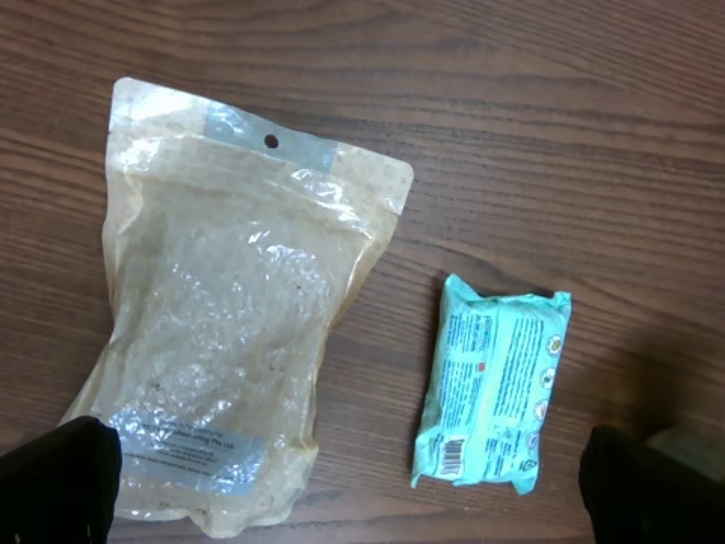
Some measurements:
Checking: how far is the surface at x=721, y=304 from my camera right now? Round it. Tell me briefly.
Answer: The surface at x=721, y=304 has a depth from the camera of 33 centimeters.
What's the depth of the surface at x=37, y=65 in this frame? Round it. Tell me briefly.
Answer: From the viewpoint of this photo, the surface at x=37, y=65 is 25 centimeters away.
Depth of the surface at x=509, y=154 from the viewer? Round it. Tell me briefly.
Answer: The camera is separated from the surface at x=509, y=154 by 30 centimeters.
What is the depth value of the surface at x=178, y=263? Round it. Tell me briefly.
Answer: The estimated depth of the surface at x=178, y=263 from the camera is 24 centimeters.
Find the depth of the surface at x=148, y=482. Round it. Tell me briefly.
Answer: The camera sees the surface at x=148, y=482 at a depth of 24 centimeters.
